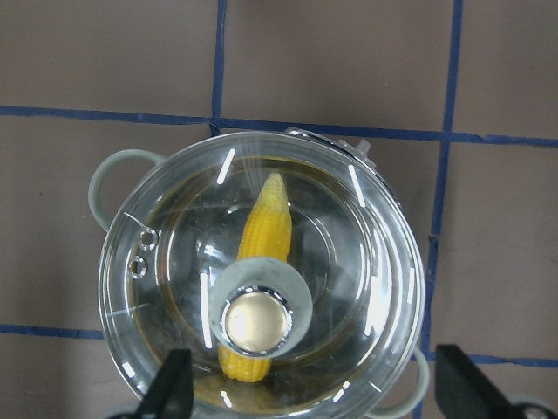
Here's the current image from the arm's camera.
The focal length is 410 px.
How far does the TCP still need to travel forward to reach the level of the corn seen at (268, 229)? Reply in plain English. About 7.4 inches, forward only.
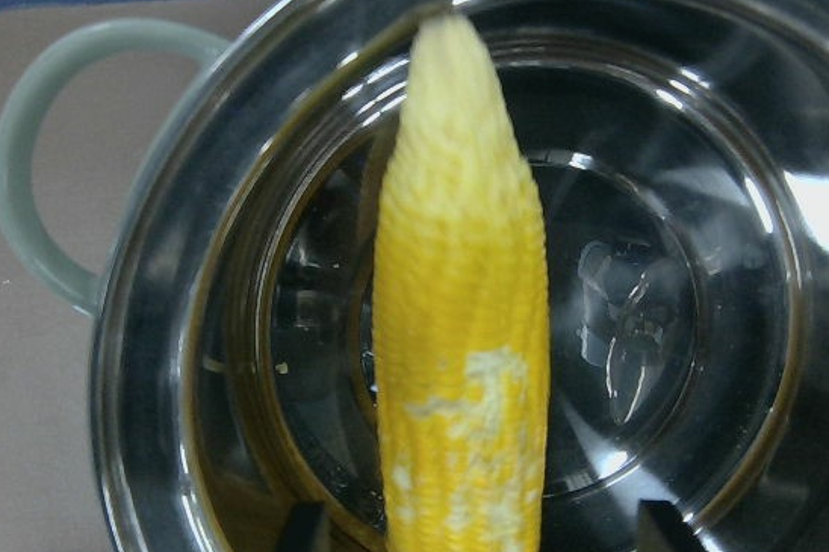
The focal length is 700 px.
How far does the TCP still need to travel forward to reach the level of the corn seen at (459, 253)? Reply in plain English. About 0.7 inches, forward only.
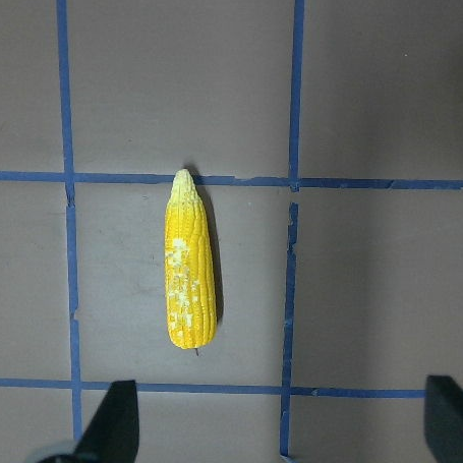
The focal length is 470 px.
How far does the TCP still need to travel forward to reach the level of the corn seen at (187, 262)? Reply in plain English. About 12.2 inches, forward only.
